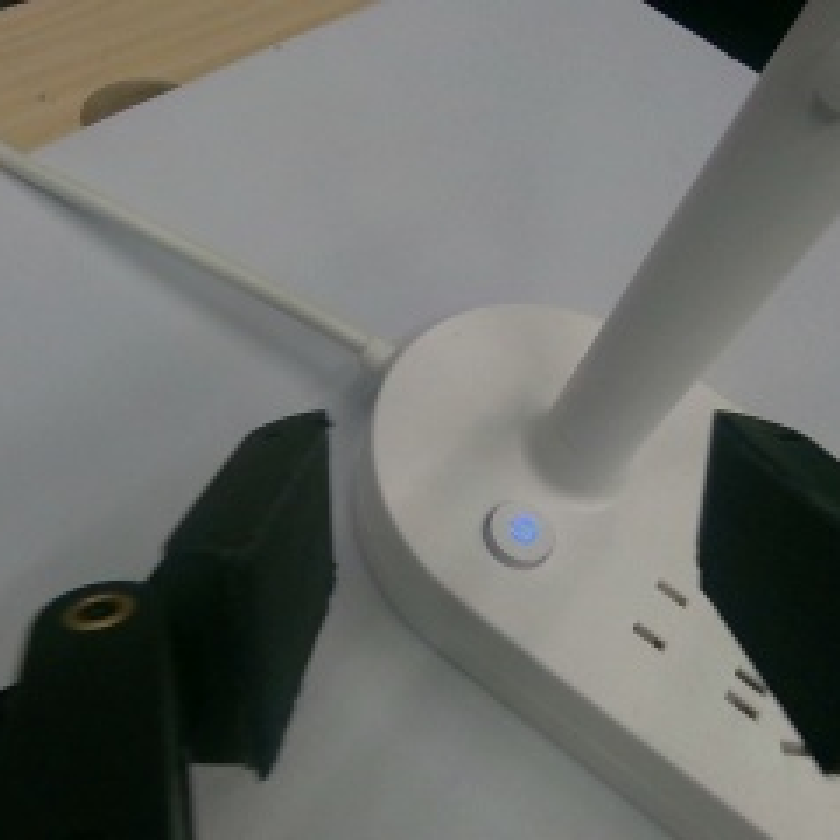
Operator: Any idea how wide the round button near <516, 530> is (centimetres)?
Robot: about 1.5 cm
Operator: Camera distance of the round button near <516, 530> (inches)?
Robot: about 6.8 in
